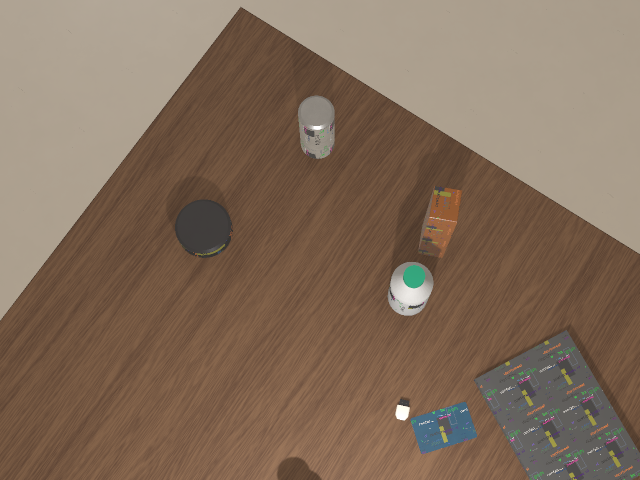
**Question:** Depth reading at the bottle at pixel (410, 288) (m)?
**Answer:** 1.43

**Question:** Kindly provide the distance between the can at pixel (317, 126) and the point at (177, 126). (Unit: m)
**Answer:** 0.27

**Question:** In this picture, how far from the camera is the point at (27, 52) (m)?
**Answer:** 2.37

**Question:** Estimate the depth separation of the point at (177, 126) relative to the box at pixel (439, 221). (Unit: m)
**Answer:** 0.24

**Question:** Camera-to-can at pixel (317, 126) range (m)?
**Answer:** 1.48

**Question:** Camera-to-point at (139, 13) range (m)?
**Answer:** 2.39

**Question:** Find the distance between the card at pixel (443, 428) and the camera. (Unit: m)
**Answer:** 1.50

**Question:** How far back from the lens is the point at (217, 230) (m)?
**Answer:** 1.54

